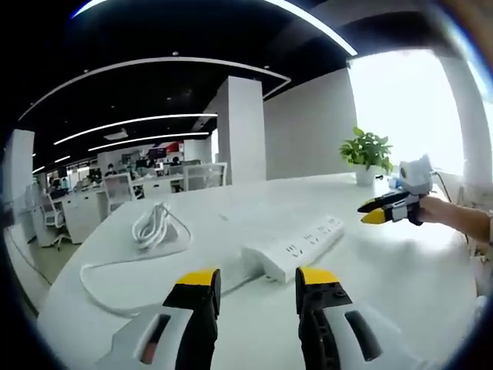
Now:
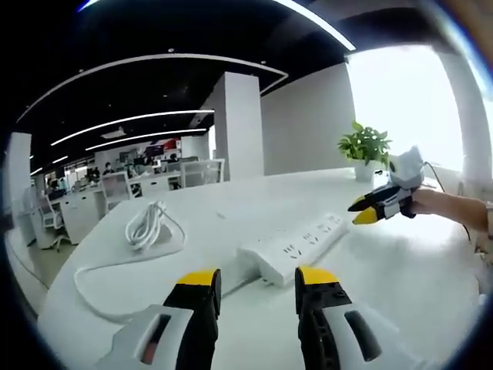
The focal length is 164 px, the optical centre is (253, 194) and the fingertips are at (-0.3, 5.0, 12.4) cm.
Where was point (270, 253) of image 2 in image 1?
[273, 252]
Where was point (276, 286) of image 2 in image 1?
[278, 282]
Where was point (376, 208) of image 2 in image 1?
[384, 209]
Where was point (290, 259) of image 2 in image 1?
[292, 257]
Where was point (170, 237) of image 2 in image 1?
[176, 236]
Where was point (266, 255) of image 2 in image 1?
[270, 253]
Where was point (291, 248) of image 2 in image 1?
[293, 248]
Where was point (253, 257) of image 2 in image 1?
[257, 255]
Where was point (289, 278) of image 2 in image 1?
[291, 275]
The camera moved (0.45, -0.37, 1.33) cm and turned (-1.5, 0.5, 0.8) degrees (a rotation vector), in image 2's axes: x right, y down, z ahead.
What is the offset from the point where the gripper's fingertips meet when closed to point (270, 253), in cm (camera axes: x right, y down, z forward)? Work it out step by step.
Same point in image 1: (273, 252)
Lens distortion: small
Corrected for the turn = (273, 252) rotated by (1.5, -0.5, -0.8) degrees = (272, 247)
Parallax in y = 247 - 253 = -6 px, too small to triangulate
Depth by eye ~ 19.1 cm
Right of the camera ~ 2.1 cm
Down from the camera ~ 7.2 cm
Offset = (right, down, depth) - fingertips = (2.1, 7.2, 19.1) - (-0.3, 5.0, 12.4) = (2.4, 2.2, 6.7) cm
Between the fingers? no
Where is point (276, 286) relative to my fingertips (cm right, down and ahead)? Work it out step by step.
Same point in image 1: (278, 282)
Lens distortion: large, but it mostly cancels out here
Corrected for the turn = (278, 282) rotated by (1.5, -0.5, -0.8) degrees = (277, 276)
Parallax in y = 276 - 286 = -10 px
Pixels from centre = 276 - 194 = 82 px
Depth = (focal length * move down - pixels from centre * move ahead) / parallax = (164 * (-0.37) - 82 * 1.33) / (-10) = (-60.68 - 109.06) / (-10) = -169.74 / (-10) = 17.0 cm
Right of the camera ~ 2.7 cm
Down from the camera ~ 10.9 cm
Offset = (right, down, depth) - fingertips = (2.7, 10.9, 17.0) - (-0.3, 5.0, 12.4) = (3.0, 5.9, 4.6) cm
Between the fingers? no
